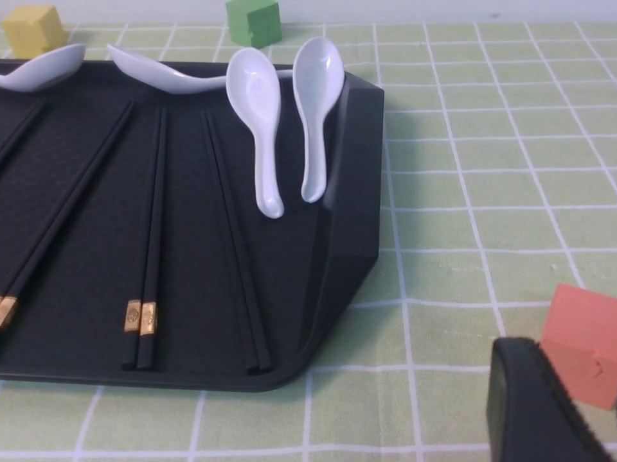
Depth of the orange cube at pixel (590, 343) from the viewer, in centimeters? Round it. 26 centimeters.
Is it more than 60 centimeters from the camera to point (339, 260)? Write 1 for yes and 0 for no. 0
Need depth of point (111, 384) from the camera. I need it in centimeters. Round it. 29 centimeters.
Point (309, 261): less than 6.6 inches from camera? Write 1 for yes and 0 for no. 0
